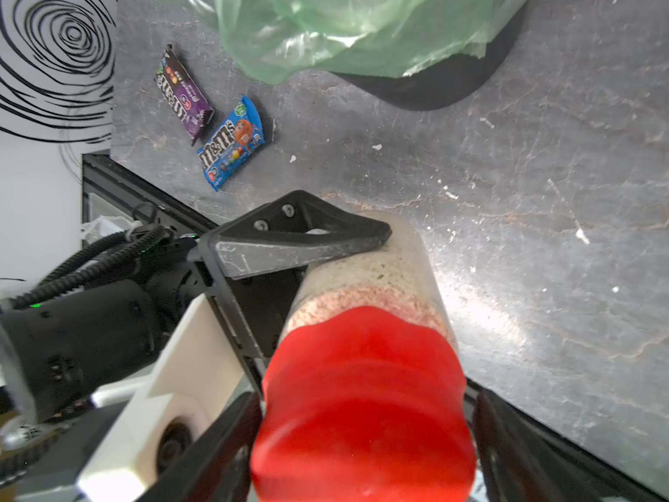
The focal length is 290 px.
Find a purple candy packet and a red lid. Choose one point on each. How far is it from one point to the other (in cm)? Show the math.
Purple candy packet: pixel (183, 95), depth ≈ 40.5 cm
Red lid: pixel (365, 431), depth ≈ 7.2 cm
Offset across the image ≈ 34.1 cm
Depth offset = 40.5 - 7.2 = 33.3 cm
Straight-line distance = √(offset across the image² + depth offset²) = √(34.1² + 33.3²) = 47.7 cm
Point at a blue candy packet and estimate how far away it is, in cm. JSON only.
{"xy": [236, 139], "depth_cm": 38.9}
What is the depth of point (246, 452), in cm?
8.3
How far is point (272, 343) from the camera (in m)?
0.164
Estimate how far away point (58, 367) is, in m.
0.151
